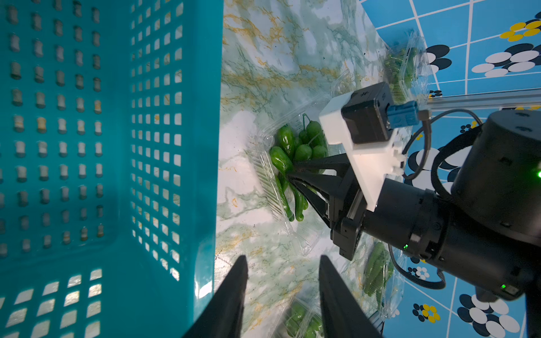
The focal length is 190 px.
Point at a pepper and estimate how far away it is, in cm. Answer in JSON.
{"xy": [286, 136], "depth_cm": 25.7}
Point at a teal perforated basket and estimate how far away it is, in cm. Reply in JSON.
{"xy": [110, 73], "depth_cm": 14.8}
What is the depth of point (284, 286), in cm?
31.3
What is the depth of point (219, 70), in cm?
10.1
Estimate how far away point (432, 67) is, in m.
0.54
